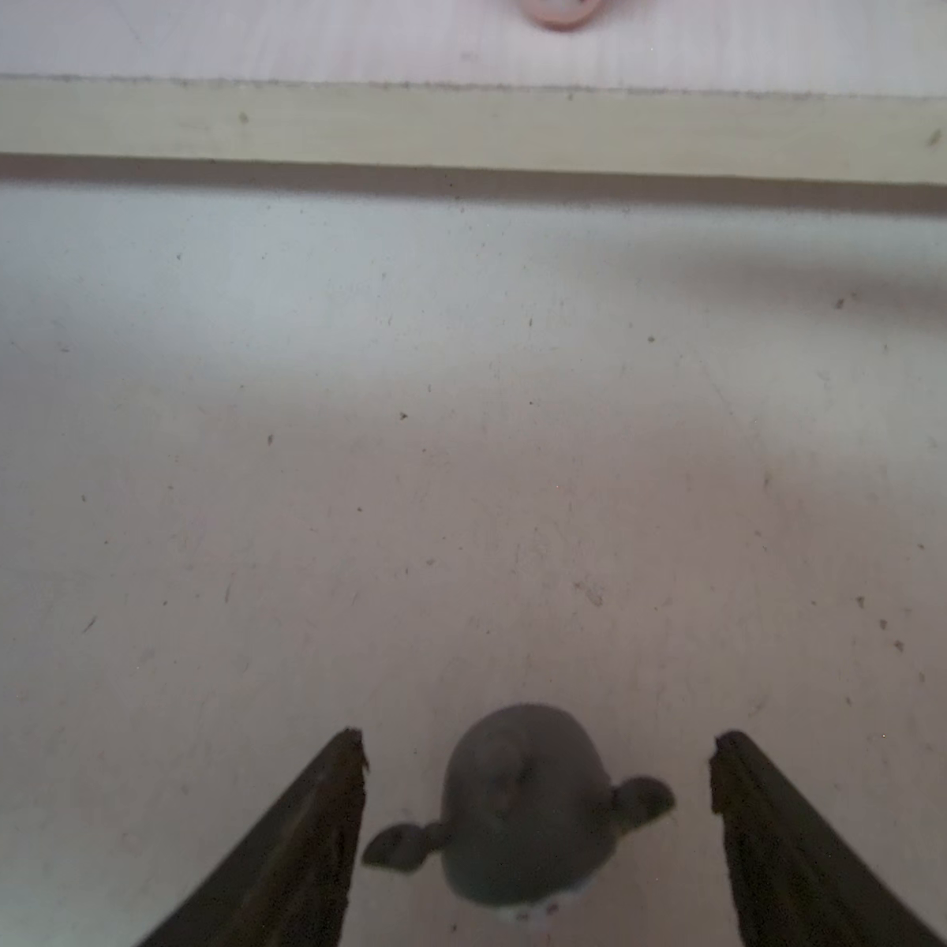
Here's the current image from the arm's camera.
- fingertips → the rounded grey figurine: 1.8 centimetres
